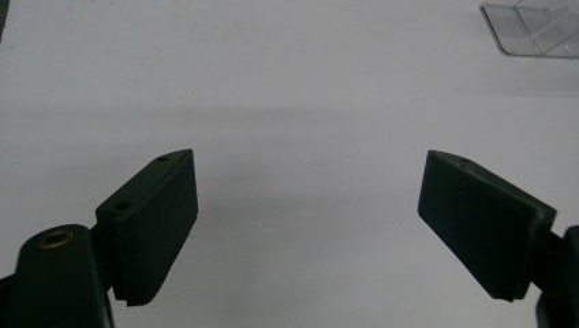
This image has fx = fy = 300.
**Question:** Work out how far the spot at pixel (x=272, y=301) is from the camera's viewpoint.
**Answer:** ~14.6 centimetres

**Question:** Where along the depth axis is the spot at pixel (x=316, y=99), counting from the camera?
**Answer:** ~19.1 centimetres

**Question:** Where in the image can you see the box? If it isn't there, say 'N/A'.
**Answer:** (x=540, y=30)

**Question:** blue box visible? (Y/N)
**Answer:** N

